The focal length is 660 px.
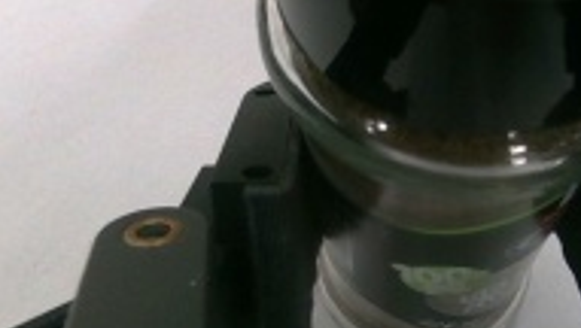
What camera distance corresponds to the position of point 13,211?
14.8cm

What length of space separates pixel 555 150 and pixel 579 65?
10 mm

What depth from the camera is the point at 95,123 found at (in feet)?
0.51

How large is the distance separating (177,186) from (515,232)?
92 mm

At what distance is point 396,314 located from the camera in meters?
0.09

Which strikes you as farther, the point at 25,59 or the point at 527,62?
the point at 25,59

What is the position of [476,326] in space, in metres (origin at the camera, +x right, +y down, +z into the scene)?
(0.029, 0.026, 0.100)

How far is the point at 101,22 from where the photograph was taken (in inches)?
6.73

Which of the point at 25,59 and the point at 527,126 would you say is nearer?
the point at 527,126

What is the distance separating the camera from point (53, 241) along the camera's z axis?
14.4cm

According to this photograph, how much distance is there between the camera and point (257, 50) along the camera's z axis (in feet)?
0.53

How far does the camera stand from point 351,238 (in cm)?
8.1

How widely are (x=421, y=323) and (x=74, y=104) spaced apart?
3.96 inches

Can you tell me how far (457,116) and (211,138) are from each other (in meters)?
0.11

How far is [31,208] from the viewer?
0.486 ft

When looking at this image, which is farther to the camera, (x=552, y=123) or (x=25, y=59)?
(x=25, y=59)

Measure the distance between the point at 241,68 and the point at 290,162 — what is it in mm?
91

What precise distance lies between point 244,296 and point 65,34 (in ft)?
0.38

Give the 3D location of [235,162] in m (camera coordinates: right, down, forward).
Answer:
(-0.006, 0.000, 0.074)

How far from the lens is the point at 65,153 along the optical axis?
154 millimetres

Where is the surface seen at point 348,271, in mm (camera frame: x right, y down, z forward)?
(8, 15, 92)
